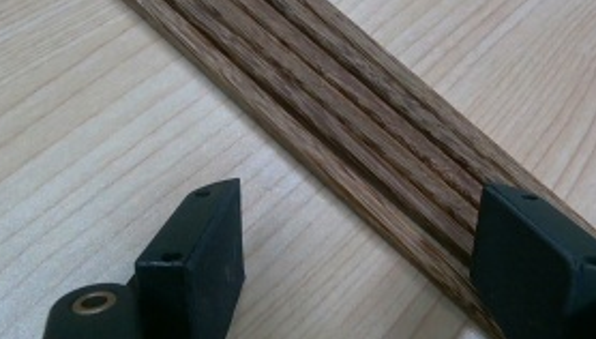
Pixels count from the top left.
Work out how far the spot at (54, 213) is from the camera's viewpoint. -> ~112 millimetres
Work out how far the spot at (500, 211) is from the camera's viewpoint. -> ~83 millimetres
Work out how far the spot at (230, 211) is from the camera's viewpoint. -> ~85 millimetres
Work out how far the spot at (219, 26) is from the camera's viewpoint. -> ~136 millimetres
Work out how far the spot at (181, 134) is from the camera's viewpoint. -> ~124 millimetres
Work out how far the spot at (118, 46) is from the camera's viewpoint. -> ~136 millimetres
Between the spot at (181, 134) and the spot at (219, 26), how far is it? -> ~34 millimetres
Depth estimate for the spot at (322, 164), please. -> ~118 millimetres
